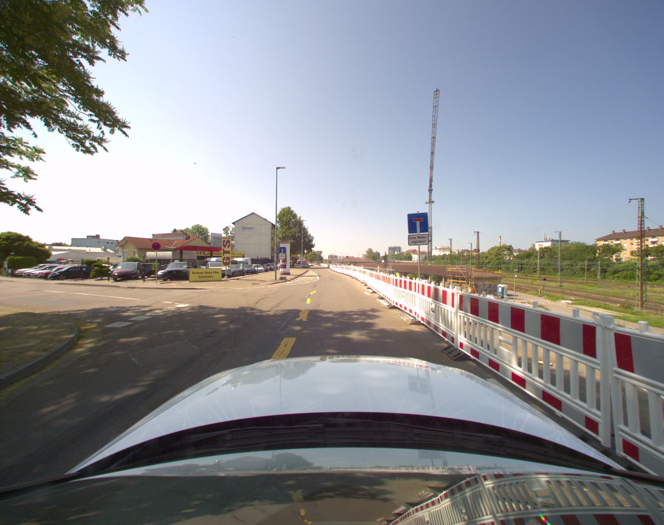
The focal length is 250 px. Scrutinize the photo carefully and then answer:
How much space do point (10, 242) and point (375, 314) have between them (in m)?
56.1

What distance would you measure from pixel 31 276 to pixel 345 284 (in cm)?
4126

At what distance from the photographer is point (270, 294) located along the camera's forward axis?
1224cm

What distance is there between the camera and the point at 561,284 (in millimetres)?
74402

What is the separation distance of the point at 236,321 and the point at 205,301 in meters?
4.50

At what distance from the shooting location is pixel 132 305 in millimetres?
9397

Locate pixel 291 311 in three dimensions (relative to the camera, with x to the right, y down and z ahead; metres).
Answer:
(-1.40, 1.56, 7.71)

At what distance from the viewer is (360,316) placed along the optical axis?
6.95 m

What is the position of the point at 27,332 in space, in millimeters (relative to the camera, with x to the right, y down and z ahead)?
(-6444, 1466, 5182)

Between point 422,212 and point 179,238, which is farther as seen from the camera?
point 179,238

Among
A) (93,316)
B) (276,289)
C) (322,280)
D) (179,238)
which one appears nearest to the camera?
(93,316)

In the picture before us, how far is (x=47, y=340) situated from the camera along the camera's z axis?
15.3 ft

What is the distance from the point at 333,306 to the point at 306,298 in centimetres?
260

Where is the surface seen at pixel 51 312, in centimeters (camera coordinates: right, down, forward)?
(-948, 170, 827)

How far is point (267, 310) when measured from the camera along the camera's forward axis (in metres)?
8.06

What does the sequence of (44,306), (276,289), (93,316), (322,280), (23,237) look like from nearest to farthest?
(93,316)
(44,306)
(276,289)
(322,280)
(23,237)

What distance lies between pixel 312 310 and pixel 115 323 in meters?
5.21

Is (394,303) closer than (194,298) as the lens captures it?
Yes

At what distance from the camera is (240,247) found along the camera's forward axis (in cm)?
6871

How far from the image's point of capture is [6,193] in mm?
7917

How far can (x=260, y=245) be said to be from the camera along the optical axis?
2727 inches

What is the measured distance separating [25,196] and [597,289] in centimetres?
10046

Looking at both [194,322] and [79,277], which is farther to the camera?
[79,277]
